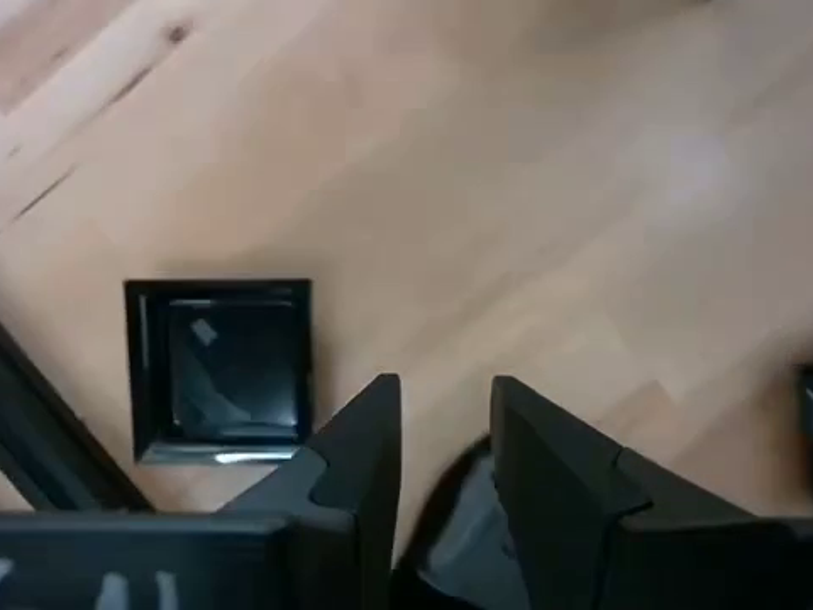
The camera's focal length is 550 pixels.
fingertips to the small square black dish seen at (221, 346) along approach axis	0.076 m.
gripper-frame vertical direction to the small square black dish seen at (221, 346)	Down.
